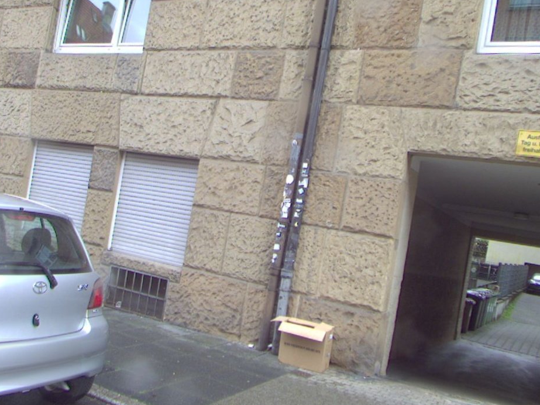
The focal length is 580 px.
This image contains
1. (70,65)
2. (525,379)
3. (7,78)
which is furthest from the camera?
(525,379)

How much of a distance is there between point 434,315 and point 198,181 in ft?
21.9

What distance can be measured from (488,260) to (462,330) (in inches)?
1011

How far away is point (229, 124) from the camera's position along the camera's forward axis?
7.35 m

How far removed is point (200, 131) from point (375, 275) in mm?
2904

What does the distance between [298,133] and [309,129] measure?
0.61 feet

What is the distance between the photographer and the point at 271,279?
6695 mm

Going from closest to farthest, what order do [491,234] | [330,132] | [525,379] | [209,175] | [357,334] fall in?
1. [357,334]
2. [330,132]
3. [209,175]
4. [525,379]
5. [491,234]

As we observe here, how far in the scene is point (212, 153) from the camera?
24.3ft

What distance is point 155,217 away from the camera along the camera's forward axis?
311 inches

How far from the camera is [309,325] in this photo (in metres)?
6.43

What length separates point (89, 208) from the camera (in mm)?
8299

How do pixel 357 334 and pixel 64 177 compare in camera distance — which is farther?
pixel 64 177

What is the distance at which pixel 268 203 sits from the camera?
22.9 feet

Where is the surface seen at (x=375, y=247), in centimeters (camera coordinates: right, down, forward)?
(113, 47, 634)

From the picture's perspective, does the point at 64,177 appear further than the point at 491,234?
No

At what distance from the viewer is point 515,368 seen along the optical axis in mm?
11689

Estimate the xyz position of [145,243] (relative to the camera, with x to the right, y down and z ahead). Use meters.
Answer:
(-1.74, 0.55, 7.91)

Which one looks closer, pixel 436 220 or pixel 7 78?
pixel 7 78

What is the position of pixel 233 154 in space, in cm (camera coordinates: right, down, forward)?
(-48, -58, 728)

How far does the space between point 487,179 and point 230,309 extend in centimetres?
359

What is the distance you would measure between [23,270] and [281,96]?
4.32 metres

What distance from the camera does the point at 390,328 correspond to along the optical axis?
664cm
